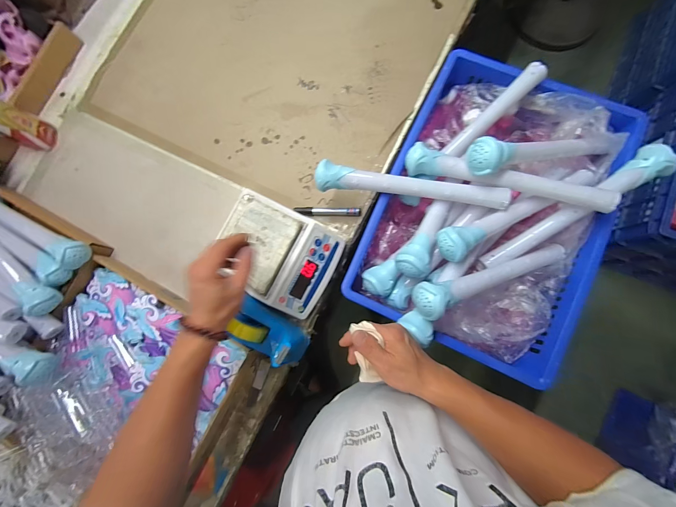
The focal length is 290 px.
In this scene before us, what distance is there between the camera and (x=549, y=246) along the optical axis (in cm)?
52.4

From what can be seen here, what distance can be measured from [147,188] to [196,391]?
19.61 inches

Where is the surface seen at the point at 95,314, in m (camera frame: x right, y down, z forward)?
(-0.473, 0.119, 0.563)

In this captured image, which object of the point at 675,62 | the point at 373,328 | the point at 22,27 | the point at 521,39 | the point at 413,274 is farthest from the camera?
the point at 521,39

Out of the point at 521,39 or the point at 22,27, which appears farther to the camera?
the point at 521,39

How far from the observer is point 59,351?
1.831ft

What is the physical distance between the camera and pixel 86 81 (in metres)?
0.682

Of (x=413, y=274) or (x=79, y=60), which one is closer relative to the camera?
(x=413, y=274)

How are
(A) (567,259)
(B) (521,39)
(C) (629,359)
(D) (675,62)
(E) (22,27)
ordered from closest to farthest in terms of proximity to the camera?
(A) (567,259) < (E) (22,27) < (D) (675,62) < (C) (629,359) < (B) (521,39)

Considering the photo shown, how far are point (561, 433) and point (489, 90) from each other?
546 mm

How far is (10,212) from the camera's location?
56.6cm

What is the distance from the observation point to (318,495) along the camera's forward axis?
0.890 feet

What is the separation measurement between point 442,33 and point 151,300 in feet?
2.692

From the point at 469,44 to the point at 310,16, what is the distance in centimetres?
122.8

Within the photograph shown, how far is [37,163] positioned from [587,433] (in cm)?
200.7

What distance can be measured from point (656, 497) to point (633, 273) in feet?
4.213

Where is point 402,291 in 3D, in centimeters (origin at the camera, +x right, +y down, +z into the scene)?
(11.2, 6.6, 50.5)

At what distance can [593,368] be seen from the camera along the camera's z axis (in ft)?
3.938

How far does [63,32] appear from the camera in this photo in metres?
0.656

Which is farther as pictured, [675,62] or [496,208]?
[675,62]

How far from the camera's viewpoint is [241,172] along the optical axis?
24.62 inches

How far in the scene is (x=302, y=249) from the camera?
53.3 cm

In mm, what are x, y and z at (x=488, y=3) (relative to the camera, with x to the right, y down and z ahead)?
(703, -1167, 1348)
